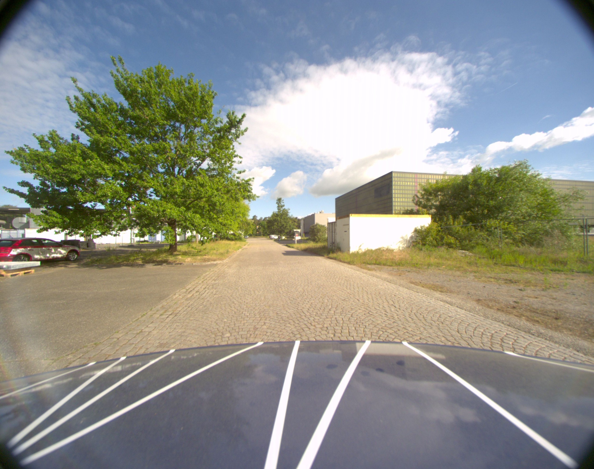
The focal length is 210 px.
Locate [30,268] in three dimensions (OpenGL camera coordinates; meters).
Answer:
(-10.98, -1.29, -8.54)

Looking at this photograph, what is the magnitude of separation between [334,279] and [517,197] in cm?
1490

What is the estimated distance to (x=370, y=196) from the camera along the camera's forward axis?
35732 millimetres

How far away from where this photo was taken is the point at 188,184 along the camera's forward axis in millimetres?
11395

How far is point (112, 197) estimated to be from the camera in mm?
8740

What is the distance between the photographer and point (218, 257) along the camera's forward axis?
1393 cm

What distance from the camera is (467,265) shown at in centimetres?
1004

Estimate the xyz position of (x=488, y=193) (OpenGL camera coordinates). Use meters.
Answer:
(13.71, 3.11, -14.99)

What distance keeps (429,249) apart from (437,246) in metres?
1.22

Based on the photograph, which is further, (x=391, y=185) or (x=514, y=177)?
(x=391, y=185)

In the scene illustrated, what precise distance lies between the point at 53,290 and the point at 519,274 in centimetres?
1613

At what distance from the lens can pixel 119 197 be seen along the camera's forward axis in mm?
9578

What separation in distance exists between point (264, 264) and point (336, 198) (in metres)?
42.7

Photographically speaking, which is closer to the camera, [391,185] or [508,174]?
[508,174]

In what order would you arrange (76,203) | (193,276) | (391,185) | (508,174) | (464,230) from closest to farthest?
(193,276) → (76,203) → (464,230) → (508,174) → (391,185)

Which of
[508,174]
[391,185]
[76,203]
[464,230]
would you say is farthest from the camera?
[391,185]

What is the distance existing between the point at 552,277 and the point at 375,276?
20.0 feet

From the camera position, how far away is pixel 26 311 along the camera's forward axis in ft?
15.3

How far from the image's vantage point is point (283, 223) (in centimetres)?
6562

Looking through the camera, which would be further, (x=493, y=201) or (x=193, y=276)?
(x=493, y=201)

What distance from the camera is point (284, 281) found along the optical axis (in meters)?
7.60

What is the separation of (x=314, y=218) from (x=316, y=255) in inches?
2246

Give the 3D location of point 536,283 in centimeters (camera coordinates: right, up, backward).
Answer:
(738, -143, -645)
